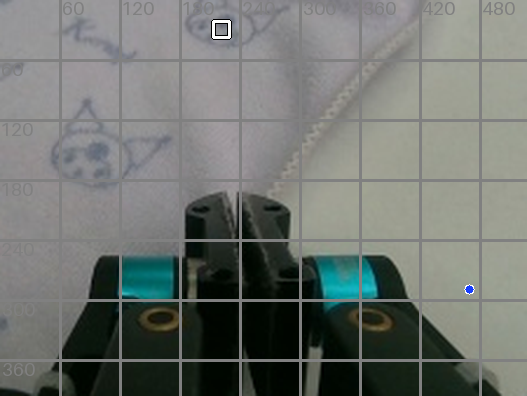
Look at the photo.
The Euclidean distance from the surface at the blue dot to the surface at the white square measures 11.0cm.
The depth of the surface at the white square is 17.3cm.
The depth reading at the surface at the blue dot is 12.4cm.
